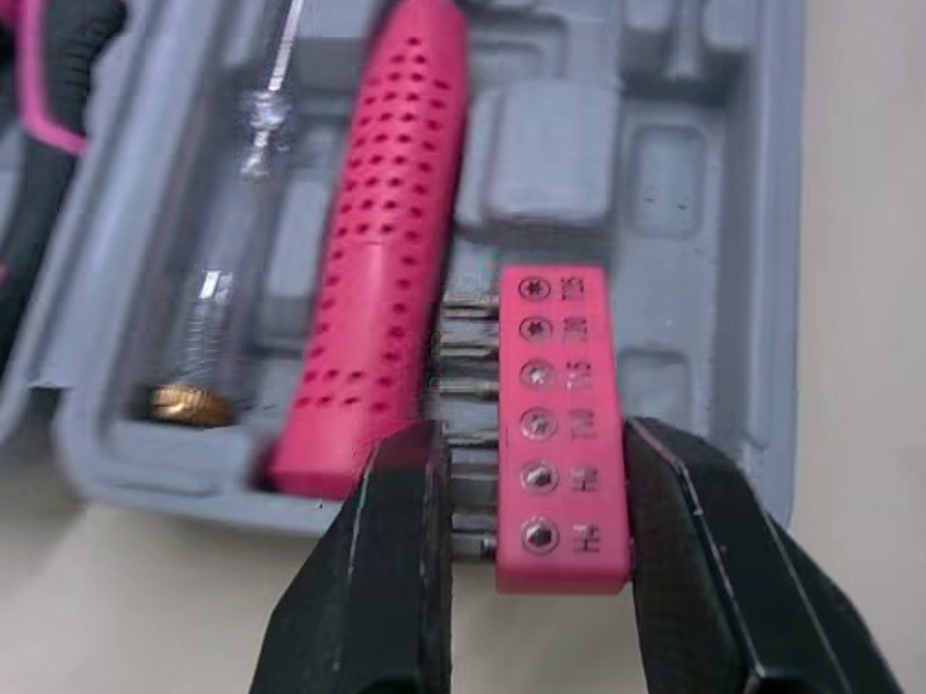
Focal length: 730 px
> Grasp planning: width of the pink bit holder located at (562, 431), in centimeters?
Looks like 1.6cm.
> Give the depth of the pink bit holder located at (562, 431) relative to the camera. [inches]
3.8in, roughly.
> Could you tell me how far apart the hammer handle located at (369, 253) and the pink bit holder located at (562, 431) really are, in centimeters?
Looks like 5.3cm.
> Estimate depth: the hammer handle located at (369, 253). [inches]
Roughly 5.0in.
